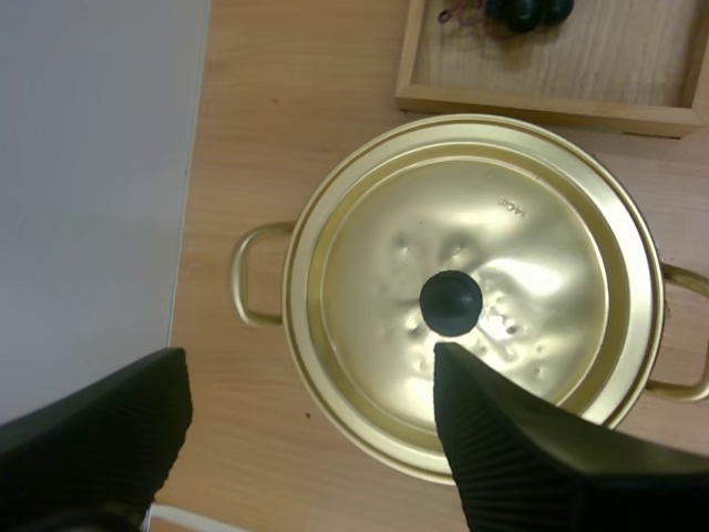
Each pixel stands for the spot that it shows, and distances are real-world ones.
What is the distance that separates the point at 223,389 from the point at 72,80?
21.3 centimetres

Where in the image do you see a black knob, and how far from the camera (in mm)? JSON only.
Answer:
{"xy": [451, 303], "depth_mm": 177}

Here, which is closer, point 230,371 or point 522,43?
point 522,43

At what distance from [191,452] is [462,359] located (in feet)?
0.960

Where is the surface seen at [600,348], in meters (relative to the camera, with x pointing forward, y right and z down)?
(0.187, 0.105, 0.037)

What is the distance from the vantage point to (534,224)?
0.630 feet

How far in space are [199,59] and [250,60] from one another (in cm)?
3.8

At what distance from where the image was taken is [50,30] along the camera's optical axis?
20.0cm

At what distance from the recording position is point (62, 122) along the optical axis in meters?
0.213

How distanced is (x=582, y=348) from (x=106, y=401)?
0.597ft

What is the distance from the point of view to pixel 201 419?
1.047ft

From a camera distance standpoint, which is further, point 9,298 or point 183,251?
point 183,251

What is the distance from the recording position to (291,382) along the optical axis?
0.985 ft

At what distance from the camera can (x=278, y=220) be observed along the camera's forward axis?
296 millimetres

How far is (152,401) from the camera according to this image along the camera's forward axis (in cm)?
9.7

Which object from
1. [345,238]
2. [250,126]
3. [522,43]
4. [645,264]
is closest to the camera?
[645,264]

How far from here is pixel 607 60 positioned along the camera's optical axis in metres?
0.236

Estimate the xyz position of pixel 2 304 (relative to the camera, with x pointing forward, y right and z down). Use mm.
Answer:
(200, -168, 19)
